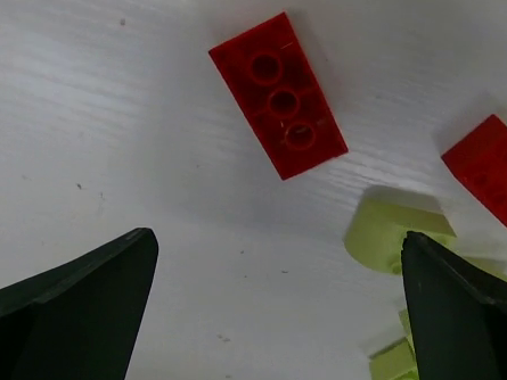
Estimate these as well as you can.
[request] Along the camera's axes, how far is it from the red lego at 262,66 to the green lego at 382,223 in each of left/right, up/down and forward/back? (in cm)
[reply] right: 6 cm, down: 6 cm and forward: 5 cm
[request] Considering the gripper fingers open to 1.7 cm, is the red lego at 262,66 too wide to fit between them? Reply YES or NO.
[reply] YES
